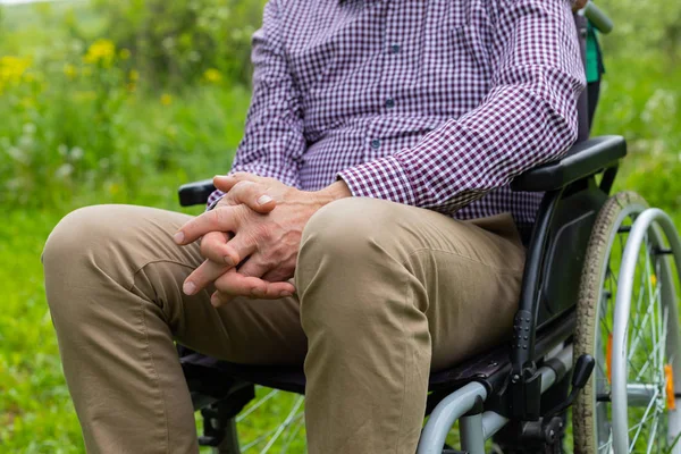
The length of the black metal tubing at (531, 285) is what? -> 0.2 metres
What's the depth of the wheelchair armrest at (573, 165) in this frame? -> 1.7 metres
